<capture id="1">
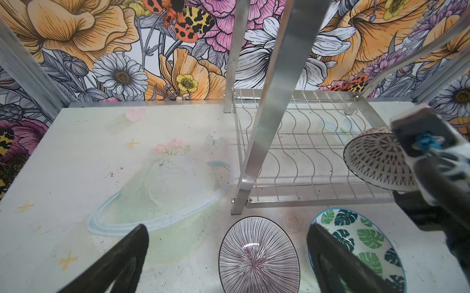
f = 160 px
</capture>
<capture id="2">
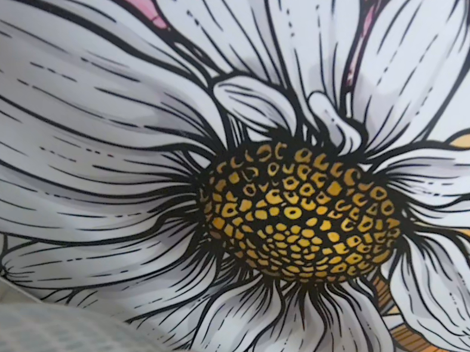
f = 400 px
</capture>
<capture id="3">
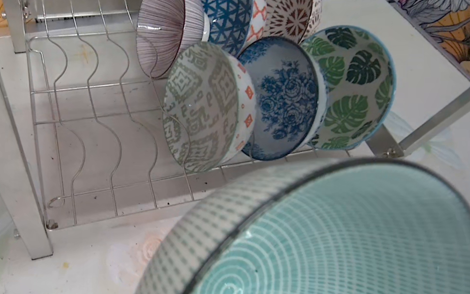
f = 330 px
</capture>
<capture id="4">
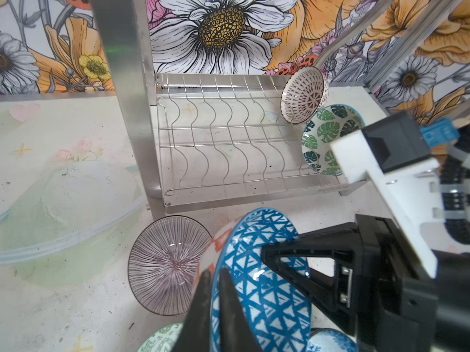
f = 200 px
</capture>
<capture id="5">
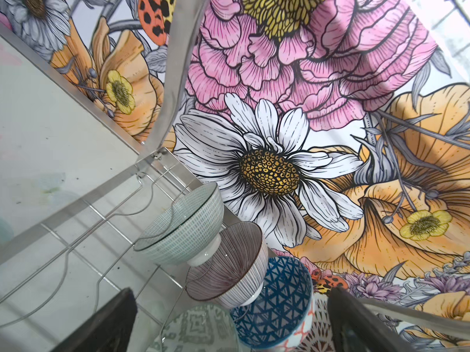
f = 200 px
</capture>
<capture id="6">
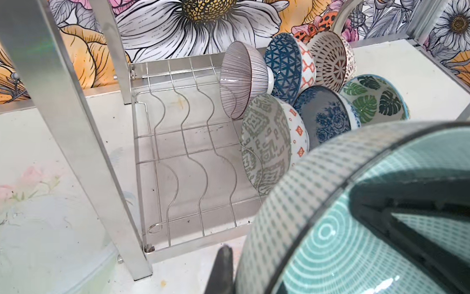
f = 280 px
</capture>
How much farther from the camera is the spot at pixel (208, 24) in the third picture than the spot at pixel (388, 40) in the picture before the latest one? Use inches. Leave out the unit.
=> 6.3
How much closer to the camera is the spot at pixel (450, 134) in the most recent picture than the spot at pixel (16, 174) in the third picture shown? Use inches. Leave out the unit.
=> 3.3
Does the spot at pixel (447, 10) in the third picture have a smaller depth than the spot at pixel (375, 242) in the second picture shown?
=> no
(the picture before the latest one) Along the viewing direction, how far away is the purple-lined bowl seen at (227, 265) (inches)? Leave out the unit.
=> 10.8
